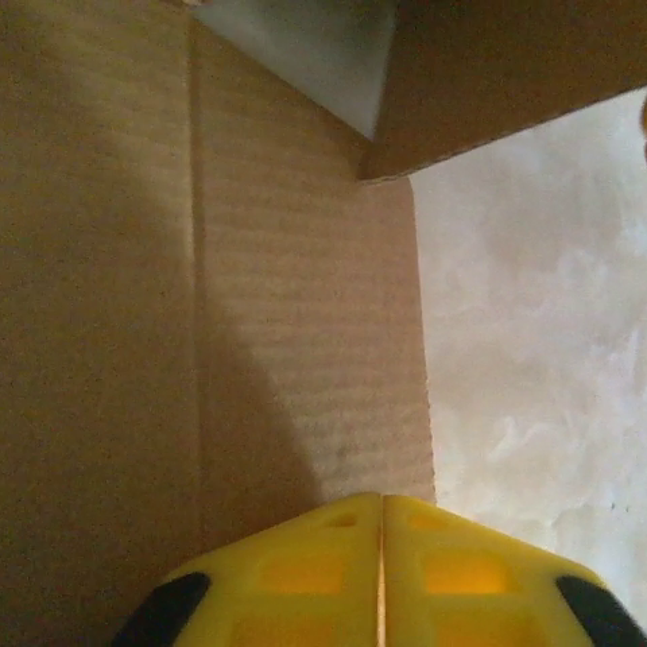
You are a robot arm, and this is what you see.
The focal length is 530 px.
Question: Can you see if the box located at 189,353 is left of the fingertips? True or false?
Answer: true

